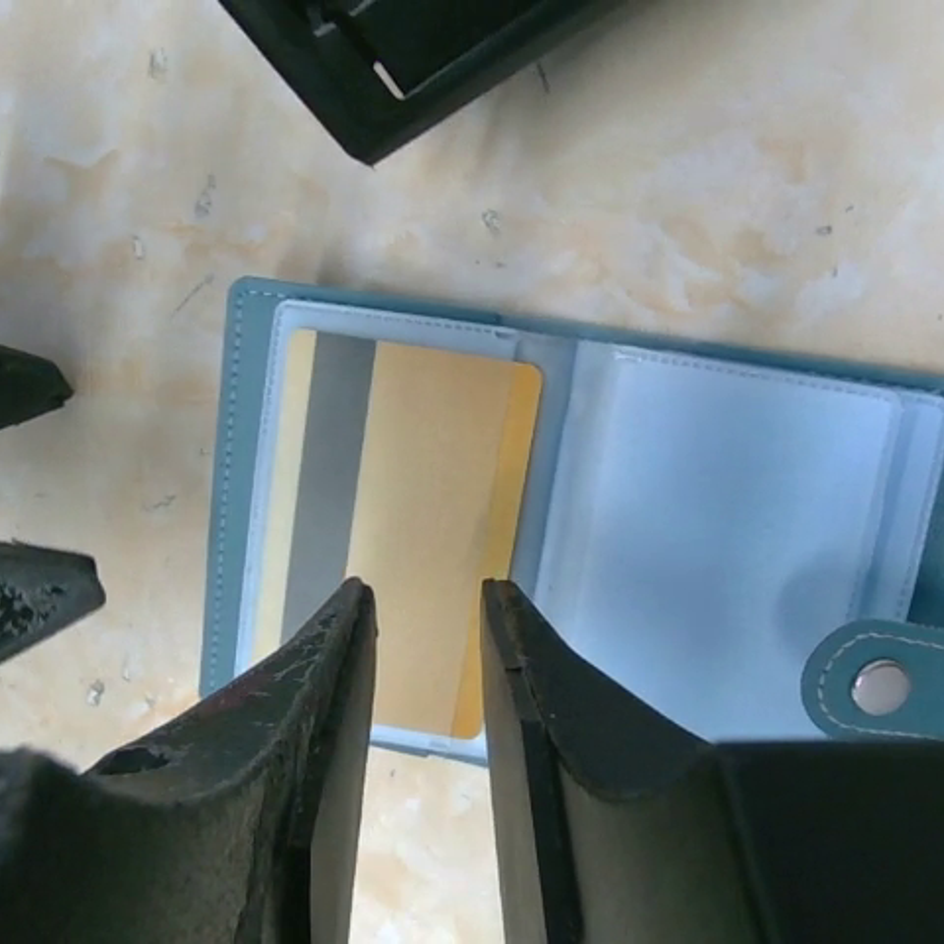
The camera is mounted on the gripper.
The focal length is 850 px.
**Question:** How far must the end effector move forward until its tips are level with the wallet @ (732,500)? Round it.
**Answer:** 2 cm.

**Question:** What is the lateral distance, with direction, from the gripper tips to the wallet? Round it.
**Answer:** 6 cm to the right.

